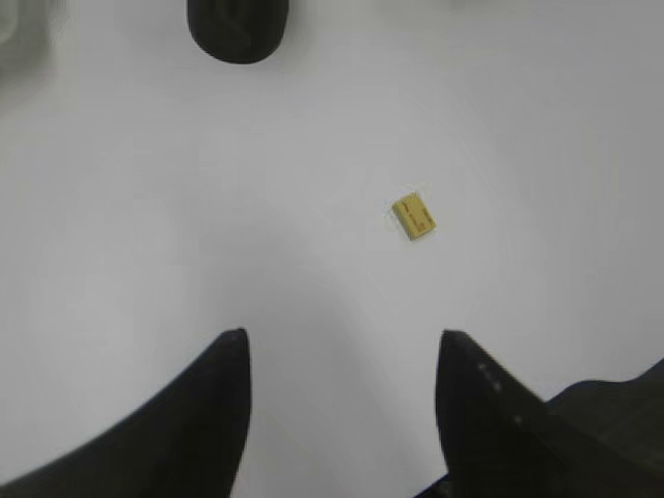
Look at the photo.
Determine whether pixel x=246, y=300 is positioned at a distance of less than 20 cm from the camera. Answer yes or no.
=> no
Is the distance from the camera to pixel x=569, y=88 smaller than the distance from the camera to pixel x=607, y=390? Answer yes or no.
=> no
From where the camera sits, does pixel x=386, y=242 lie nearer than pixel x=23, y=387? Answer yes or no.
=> no
